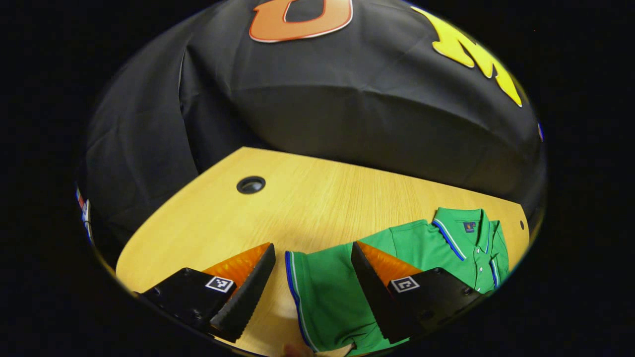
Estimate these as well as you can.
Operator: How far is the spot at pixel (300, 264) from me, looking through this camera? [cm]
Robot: 13.6 cm
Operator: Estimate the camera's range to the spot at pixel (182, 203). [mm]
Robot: 191 mm
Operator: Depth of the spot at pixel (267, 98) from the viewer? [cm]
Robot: 28.6 cm
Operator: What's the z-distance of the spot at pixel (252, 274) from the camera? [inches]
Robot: 3.4 in
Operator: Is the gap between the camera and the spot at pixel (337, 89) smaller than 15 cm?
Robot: No
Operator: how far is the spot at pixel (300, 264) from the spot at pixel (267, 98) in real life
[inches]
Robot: 13.4 in
